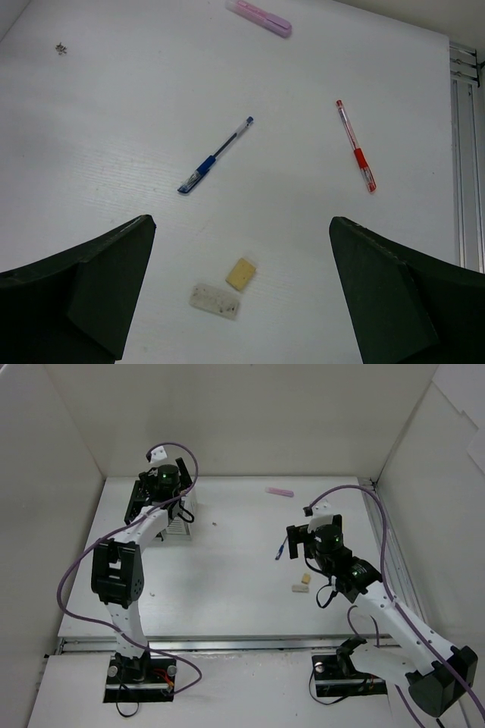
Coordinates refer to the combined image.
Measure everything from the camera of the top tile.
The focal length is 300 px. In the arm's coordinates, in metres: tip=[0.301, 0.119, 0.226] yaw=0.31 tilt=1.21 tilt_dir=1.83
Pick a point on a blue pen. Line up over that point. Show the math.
Blue pen: pixel (216, 155)
Where the gripper would land: (216, 261)
Error right in the picture ≈ -0.004 m
Error up in the picture ≈ 0.137 m
Picture right, in the arm's axes = (cos(yaw), sin(yaw)) = (cos(0.31), sin(0.31)) = (0.952, 0.305)
Picture up, in the arm's axes = (-sin(yaw), cos(yaw)) = (-0.305, 0.952)
Move = error right × picture right + error up × picture up = -0.004 × (0.952, 0.305) + 0.137 × (-0.305, 0.952) = (-0.046, 0.129) m
Target = tip + move = (0.301, 0.119) + (-0.046, 0.129) = (0.255, 0.248) m
Distance to move = √((-0.046)² + 0.129²) = 0.137 m
Already lined up (within 0.02 m)? 0.137 ≥ 0.02, so no
